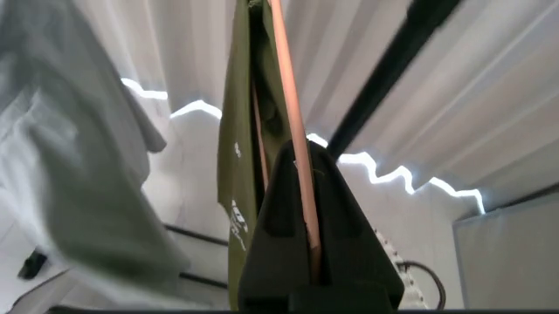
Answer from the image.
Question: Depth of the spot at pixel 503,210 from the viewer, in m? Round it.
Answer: Approximately 1.23 m.

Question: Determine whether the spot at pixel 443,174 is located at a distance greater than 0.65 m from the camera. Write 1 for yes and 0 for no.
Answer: 1

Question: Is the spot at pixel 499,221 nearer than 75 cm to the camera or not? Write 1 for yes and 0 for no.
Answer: 0

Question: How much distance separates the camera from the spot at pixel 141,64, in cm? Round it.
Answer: Roughly 124 cm.

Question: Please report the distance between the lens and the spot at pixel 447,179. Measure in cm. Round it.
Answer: Roughly 145 cm.

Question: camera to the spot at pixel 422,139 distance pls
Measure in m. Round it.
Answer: The camera is 1.20 m from the spot at pixel 422,139.

